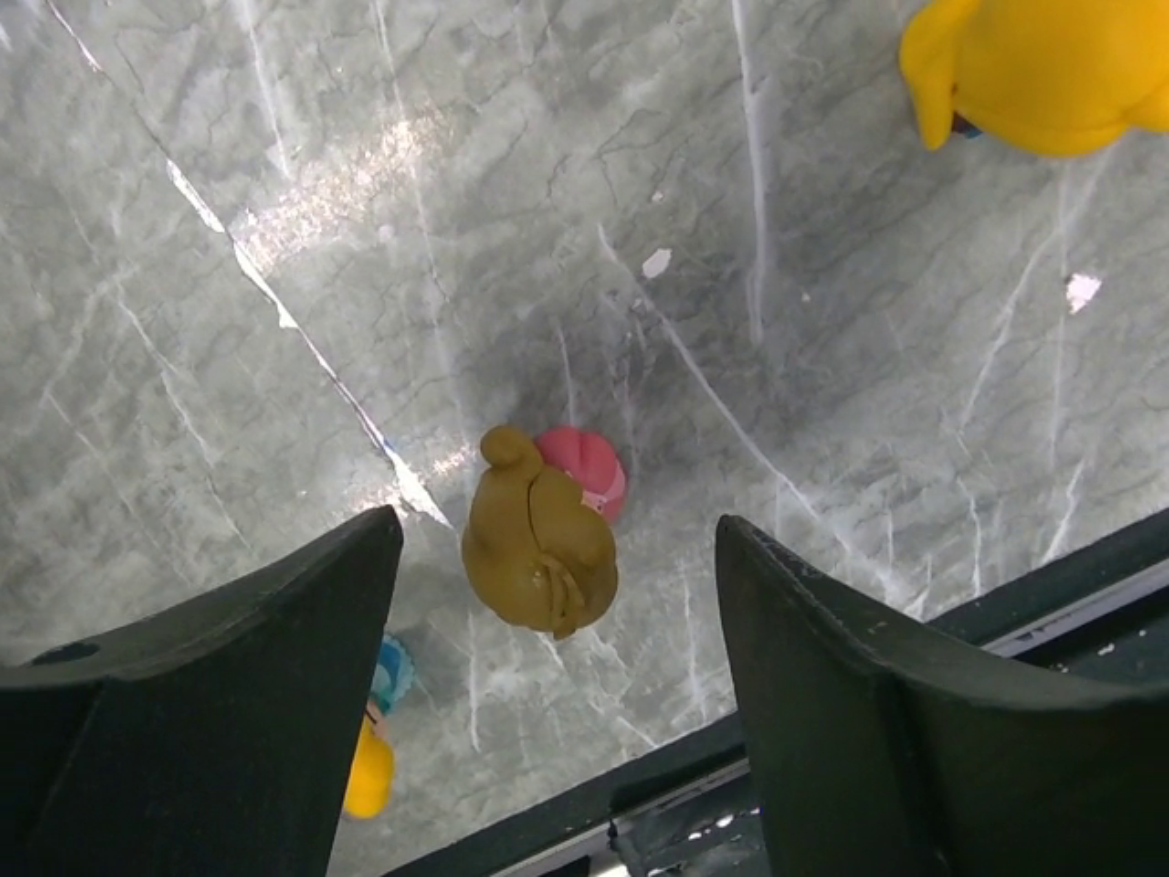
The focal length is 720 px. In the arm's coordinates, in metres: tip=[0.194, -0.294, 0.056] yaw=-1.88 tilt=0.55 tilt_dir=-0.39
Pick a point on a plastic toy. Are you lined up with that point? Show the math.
Plastic toy: pixel (537, 549)
Going straight down, the gripper lands at: (553, 528)
Gap right in the image ≈ -0.003 m
Gap up in the image ≈ -0.003 m
Image right, in the arm's axes = (cos(yaw), sin(yaw)) = (cos(-1.88), sin(-1.88)) = (-0.304, -0.953)
Image up, in the arm's axes = (-sin(yaw), cos(yaw)) = (0.953, -0.304)
Move = gap right × image right + gap up × image up = -0.003 × (-0.304, -0.953) + (-0.003) × (0.953, -0.304) = (-0.002, 0.004) m
Target = tip + move = (0.194, -0.294) + (-0.002, 0.004) = (0.192, -0.290) m
Length of the move = √((-0.002)² + 0.004²) = 0.004 m
Lined up (within 0.02 m)? 0.004 < 0.02, so yes
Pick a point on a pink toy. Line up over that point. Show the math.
Pink toy: pixel (578, 452)
Going straight down, the gripper lands at: (553, 528)
Gap right in the image ≈ 0.006 m
Gap up in the image ≈ 0.004 m
Image right, in the arm's axes = (cos(yaw), sin(yaw)) = (cos(-1.88), sin(-1.88)) = (-0.304, -0.953)
Image up, in the arm's axes = (-sin(yaw), cos(yaw)) = (0.953, -0.304)
Move = gap right × image right + gap up × image up = 0.006 × (-0.304, -0.953) + 0.004 × (0.953, -0.304) = (0.002, -0.007) m
Target = tip + move = (0.194, -0.294) + (0.002, -0.007) = (0.196, -0.301) m
Length of the move = √(0.002² + (-0.007)²) = 0.007 m
Lined up already (within 0.02 m)? 0.007 < 0.02, so yes
